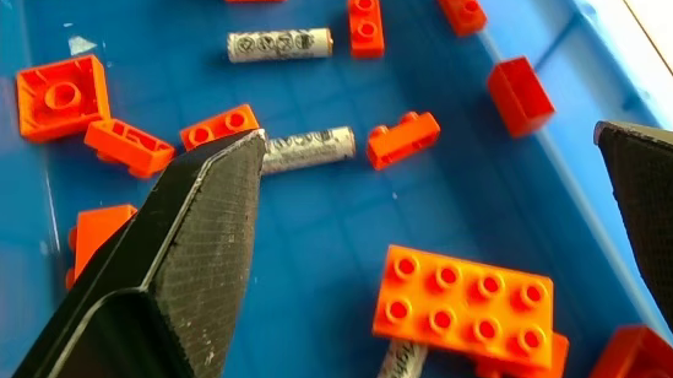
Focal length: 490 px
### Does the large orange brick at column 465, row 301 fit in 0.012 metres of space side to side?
no

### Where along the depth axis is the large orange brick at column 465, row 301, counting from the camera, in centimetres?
16.3

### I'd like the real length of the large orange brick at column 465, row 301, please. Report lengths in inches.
2.3

